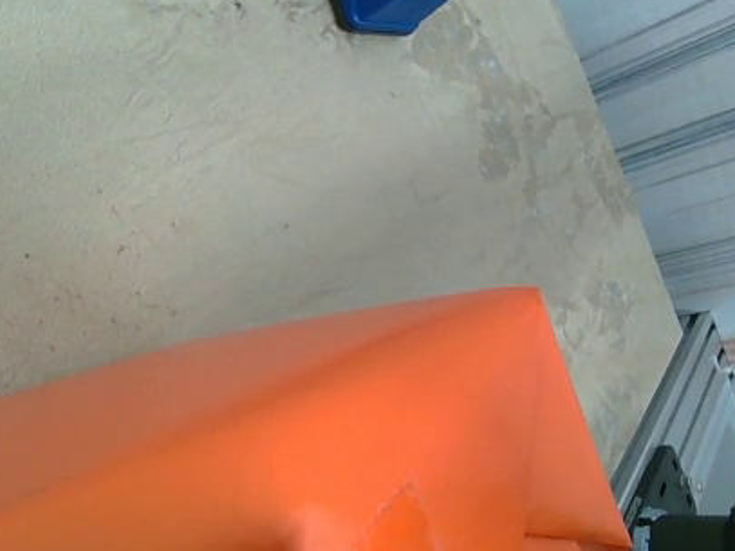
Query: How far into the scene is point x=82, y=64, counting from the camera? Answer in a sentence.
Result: The depth is 10.4 in.
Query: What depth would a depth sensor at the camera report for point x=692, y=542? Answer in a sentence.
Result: The camera is 16.6 in from point x=692, y=542.
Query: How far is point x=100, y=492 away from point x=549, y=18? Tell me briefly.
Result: Estimated: 23.3 in.
